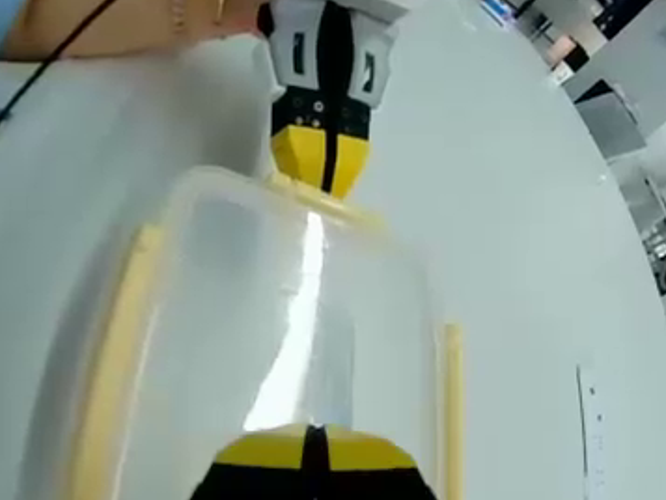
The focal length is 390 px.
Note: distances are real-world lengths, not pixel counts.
The distance from pixel 96,122 to pixel 83,0 is 4.1 inches.
Pixel 465,189 appears at a camera distance of 15.9 inches.
Measured from the camera, the farther of pixel 360,2 and pixel 534,237 is pixel 534,237.
Pixel 472,217 has a depth from the camera of 15.1 inches.
The estimated distance from pixel 360,2 to pixel 465,189 is 10.2 inches.
In this image, the depth of pixel 96,122 is roughly 8.8 inches.
